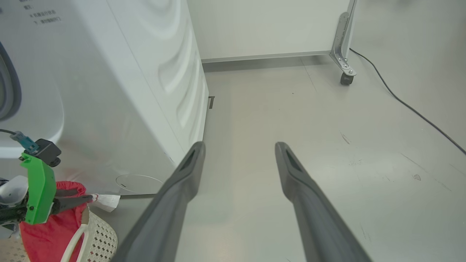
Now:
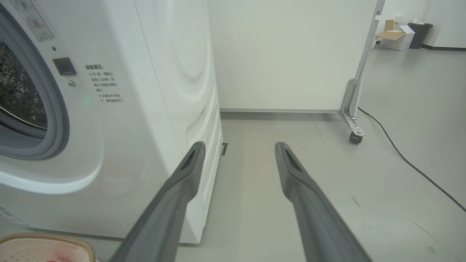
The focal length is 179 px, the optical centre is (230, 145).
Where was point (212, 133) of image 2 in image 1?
[194, 85]
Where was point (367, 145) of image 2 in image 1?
[358, 85]
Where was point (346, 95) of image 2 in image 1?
[337, 32]
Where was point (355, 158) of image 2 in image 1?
[345, 100]
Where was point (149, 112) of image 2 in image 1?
[99, 34]
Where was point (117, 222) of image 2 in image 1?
[105, 182]
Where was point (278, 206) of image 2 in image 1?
[269, 152]
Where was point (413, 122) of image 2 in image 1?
[405, 59]
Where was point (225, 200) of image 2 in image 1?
[216, 152]
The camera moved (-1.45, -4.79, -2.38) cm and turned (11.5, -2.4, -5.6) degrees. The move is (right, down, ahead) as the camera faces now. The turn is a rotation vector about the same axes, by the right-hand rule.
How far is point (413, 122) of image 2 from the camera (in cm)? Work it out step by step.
In image 1: (405, 59)
Lens distortion: too large to triangulate
Estimated depth ~ 90.0 cm
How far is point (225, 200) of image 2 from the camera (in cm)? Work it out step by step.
In image 1: (216, 152)
Lens distortion: small
With the camera's turn undone = (216, 152) rotated by (-11.5, 2.4, 5.6) degrees = (221, 188)
Shift in y = 188 - 200 = -12 px
Pixels from centre = 188 - 145 = 43 px
Depth = (focal length * move down - pixels from centre * move ahead) / shift = (179 * (-4.79) - 43 * (-2.38)) / (-12) = (-857.41 - (-102.34)) / (-12) = -755.07 / (-12) = 62.9 cm
